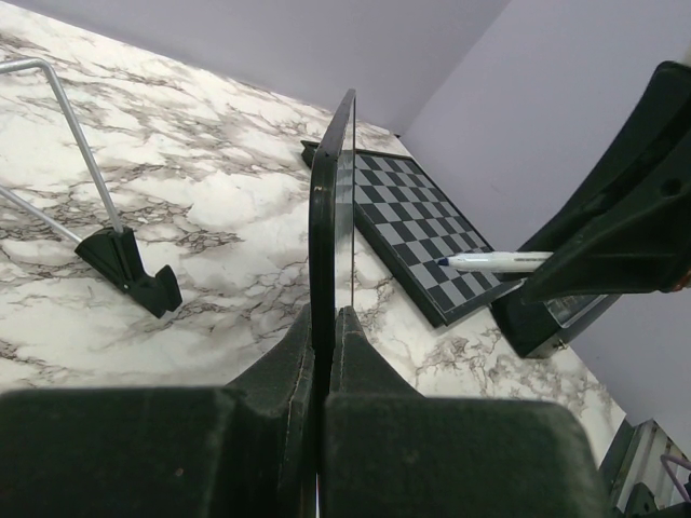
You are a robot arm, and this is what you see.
Q1. I need to know which of pixel (633,262) and pixel (591,131) is farther from the camera.
A1. Pixel (591,131).

Q2. Calculate the distance from pixel (44,323) to pixel (279,378).
A2. 9.4 in.

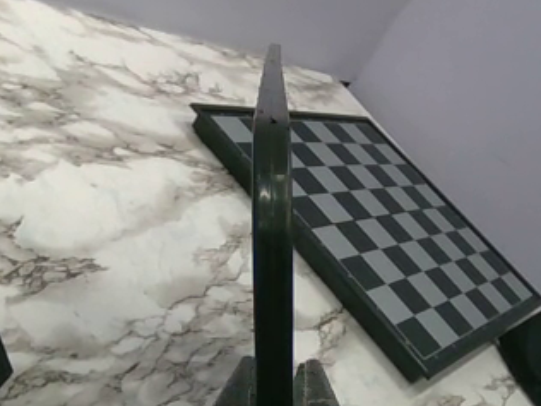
Q3. I need to know which of pixel (86,196) and pixel (499,213) is farther from the camera.
A3. Pixel (499,213).

Q4. Calculate the distance from pixel (309,218) to pixel (178,322).
A4. 7.4 in.

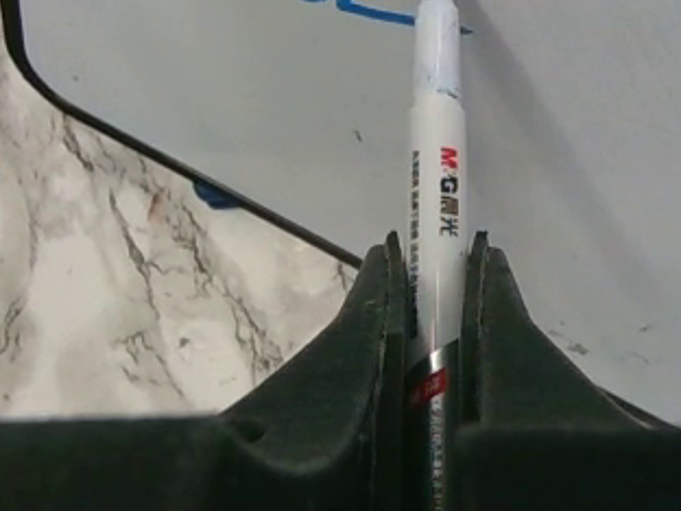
Q5. I need to know which of pixel (149,143) and pixel (125,151) is farther from the camera.
A5. Pixel (125,151).

Q6. Calculate the distance from pixel (125,151) to pixel (97,140).
A6. 0.5 in.

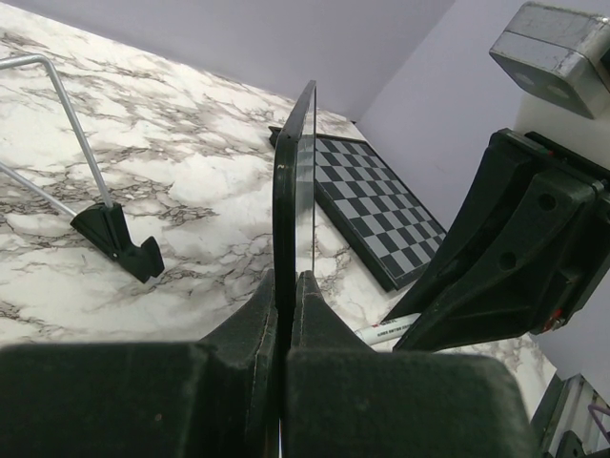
Q7. I need to know which of pixel (16,342) and pixel (241,17) is farther from the camera.
A7. Pixel (241,17).

Q8. Calculate the distance from pixel (51,164) to pixel (227,309).
A8. 7.8 in.

